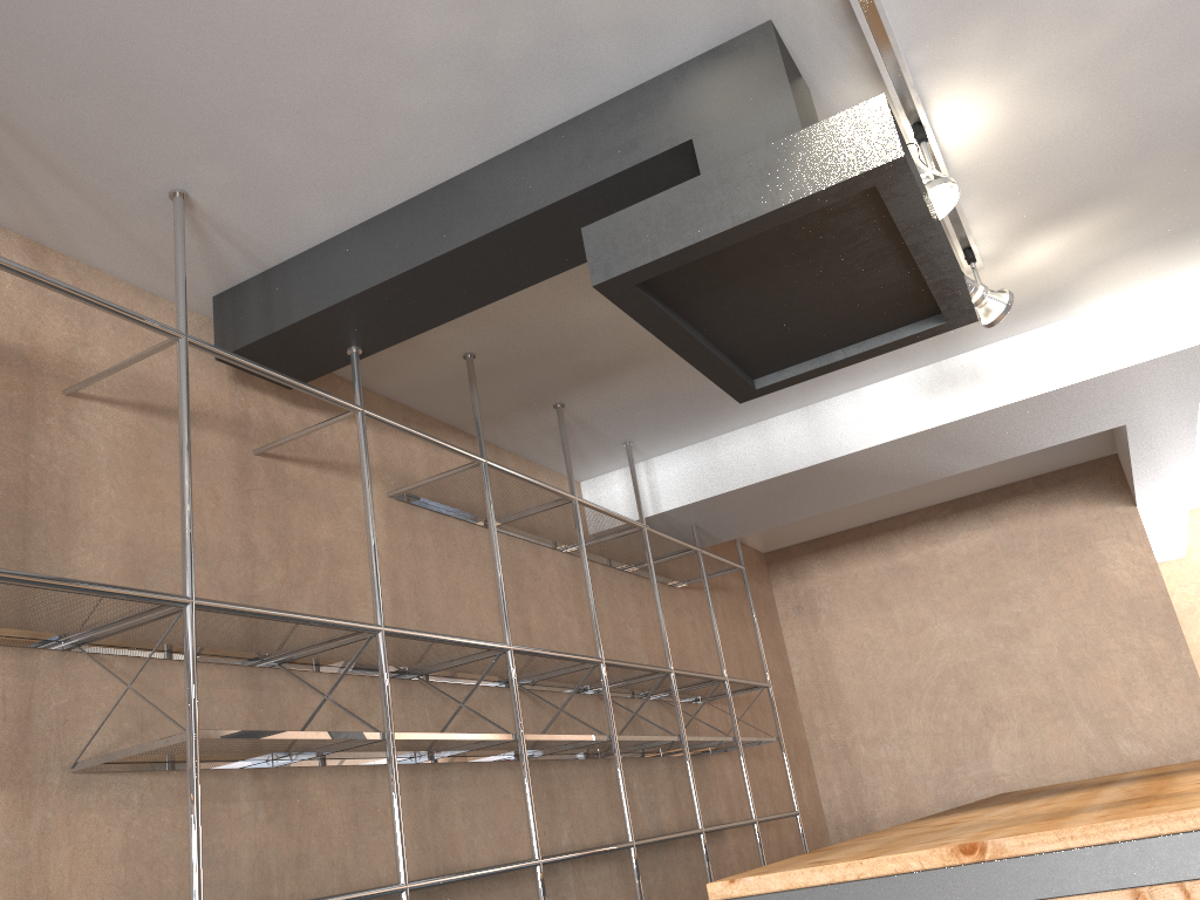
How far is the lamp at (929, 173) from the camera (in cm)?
249.6
